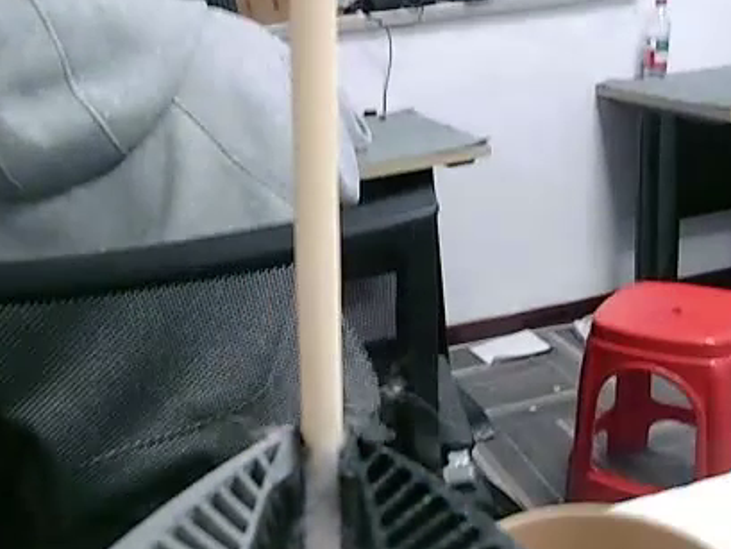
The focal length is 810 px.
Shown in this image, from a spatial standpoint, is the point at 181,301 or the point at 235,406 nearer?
the point at 181,301

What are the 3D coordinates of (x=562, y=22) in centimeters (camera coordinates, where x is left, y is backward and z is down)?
(-51.0, -212.6, -65.3)

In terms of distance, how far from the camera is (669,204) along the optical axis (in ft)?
7.07

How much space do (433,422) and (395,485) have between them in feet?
1.91

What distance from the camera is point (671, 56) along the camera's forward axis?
225.1cm

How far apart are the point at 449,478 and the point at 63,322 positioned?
1.202 ft

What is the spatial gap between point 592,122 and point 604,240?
343mm

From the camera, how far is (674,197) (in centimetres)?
215.3

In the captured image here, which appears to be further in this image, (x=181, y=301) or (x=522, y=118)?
(x=522, y=118)

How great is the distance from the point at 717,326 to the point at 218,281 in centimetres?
107.7

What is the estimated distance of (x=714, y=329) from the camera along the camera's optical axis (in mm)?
1368

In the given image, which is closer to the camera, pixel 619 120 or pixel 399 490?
pixel 399 490

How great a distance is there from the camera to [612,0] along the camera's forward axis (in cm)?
213.6

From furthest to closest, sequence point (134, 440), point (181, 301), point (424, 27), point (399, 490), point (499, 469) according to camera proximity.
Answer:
1. point (424, 27)
2. point (499, 469)
3. point (134, 440)
4. point (181, 301)
5. point (399, 490)

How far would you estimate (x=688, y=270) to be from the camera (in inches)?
92.66

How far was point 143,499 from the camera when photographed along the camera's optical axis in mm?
688

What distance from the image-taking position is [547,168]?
2.23 m

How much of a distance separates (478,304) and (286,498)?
2.21 m

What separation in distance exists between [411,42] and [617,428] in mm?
1057

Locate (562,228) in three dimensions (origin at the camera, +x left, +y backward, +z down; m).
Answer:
(-0.555, -2.289, -0.131)

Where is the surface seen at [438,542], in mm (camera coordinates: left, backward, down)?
(-9, -101, 34)

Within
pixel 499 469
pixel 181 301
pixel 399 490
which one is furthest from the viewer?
pixel 499 469

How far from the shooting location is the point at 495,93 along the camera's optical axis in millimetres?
2134
